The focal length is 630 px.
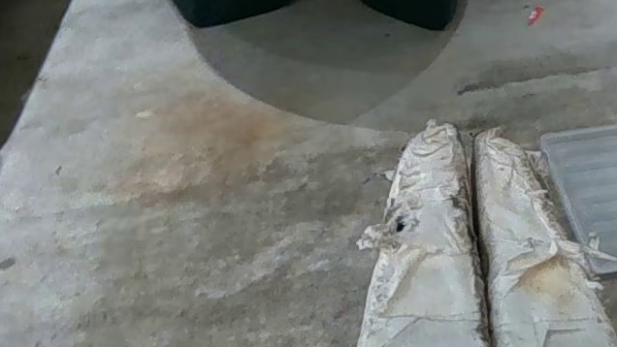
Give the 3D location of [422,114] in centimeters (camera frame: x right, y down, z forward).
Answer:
(19.5, -10.0, 105.7)

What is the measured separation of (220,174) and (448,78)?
0.43 m

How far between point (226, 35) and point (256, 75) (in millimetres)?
162

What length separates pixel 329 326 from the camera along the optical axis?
81.7cm

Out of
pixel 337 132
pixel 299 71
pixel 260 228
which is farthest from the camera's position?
pixel 299 71

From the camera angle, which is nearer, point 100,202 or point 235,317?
point 235,317

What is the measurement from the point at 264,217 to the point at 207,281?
0.419 feet

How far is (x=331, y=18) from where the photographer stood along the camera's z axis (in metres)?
1.31

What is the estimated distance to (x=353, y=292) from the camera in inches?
33.14

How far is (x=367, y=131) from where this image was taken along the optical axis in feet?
3.47

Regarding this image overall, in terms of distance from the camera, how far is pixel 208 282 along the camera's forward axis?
91.0 cm

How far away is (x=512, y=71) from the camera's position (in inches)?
43.01

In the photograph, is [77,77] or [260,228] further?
[77,77]

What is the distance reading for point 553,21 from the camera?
3.853 ft

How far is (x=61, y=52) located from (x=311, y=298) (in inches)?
33.61

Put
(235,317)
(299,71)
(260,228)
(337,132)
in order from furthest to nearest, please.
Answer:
(299,71), (337,132), (260,228), (235,317)

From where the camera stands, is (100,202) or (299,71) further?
(299,71)

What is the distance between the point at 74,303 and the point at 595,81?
895 millimetres

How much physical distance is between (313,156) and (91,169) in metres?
0.38

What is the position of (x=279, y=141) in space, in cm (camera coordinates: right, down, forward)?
(-4.5, -5.2, 108.1)

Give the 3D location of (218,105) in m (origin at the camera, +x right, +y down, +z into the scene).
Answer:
(-0.157, -0.123, 1.180)

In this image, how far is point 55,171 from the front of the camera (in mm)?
1138

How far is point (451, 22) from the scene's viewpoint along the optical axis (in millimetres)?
1232
